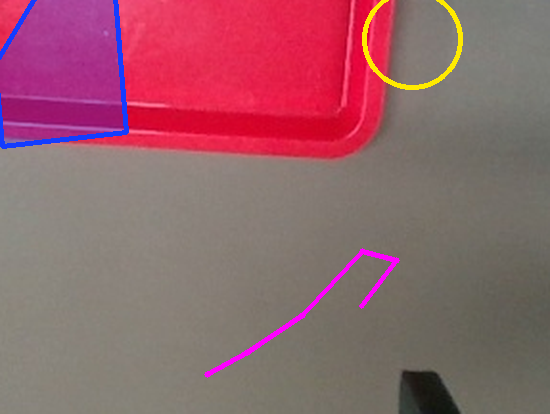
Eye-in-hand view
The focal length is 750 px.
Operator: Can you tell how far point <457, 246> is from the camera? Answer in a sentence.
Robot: That's 0.609 metres.
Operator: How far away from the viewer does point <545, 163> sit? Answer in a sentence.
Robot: That's 0.585 metres.
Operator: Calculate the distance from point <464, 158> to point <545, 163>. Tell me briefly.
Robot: Roughly 0.063 metres in a straight line.
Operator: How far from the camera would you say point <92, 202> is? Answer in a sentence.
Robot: I'd say 0.585 metres.
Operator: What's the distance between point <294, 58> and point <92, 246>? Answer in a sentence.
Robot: The distance is about 0.221 metres.
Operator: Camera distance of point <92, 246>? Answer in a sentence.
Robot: It's roughly 0.599 metres from the lens.
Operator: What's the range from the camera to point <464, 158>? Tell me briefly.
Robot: Depth: 0.581 metres.
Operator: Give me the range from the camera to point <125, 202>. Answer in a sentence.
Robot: Point <125, 202> sits about 0.586 metres away.
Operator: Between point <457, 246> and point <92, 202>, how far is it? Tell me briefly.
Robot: roughly 0.292 metres
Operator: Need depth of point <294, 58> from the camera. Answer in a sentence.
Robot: Its depth is about 0.546 metres.
